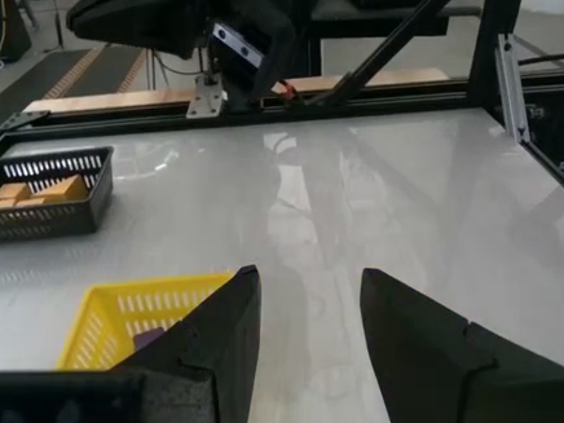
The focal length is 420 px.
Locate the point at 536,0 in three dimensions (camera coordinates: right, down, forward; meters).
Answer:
(2.228, -1.851, 3.681)

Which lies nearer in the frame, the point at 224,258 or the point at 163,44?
the point at 163,44

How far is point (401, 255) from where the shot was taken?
0.429 metres

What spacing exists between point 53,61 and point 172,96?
13.132ft

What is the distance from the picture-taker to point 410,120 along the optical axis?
0.663 metres

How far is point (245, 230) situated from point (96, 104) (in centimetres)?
51.3

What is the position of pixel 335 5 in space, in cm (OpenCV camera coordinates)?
(13.9, -53.3, 108.5)

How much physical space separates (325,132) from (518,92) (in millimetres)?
281

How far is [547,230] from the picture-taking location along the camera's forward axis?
44.6 centimetres

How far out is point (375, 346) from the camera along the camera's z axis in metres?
0.094

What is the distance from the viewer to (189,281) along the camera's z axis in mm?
330

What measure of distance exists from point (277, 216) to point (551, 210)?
309 millimetres

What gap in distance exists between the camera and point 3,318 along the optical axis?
387mm

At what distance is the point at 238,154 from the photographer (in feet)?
2.006

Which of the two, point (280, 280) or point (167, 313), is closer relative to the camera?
point (167, 313)

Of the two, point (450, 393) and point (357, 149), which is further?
point (357, 149)

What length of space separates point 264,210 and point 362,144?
0.202 meters

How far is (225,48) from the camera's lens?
275 millimetres

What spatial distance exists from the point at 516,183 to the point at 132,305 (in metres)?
0.461

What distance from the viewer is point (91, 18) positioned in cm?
24.9

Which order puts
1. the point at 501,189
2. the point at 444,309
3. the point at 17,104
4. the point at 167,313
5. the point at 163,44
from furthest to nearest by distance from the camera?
the point at 17,104 → the point at 501,189 → the point at 167,313 → the point at 163,44 → the point at 444,309

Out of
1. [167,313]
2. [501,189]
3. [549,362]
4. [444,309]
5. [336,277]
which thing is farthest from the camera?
[501,189]

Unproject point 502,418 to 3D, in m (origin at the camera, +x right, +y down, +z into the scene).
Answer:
(0.027, 0.026, 0.052)
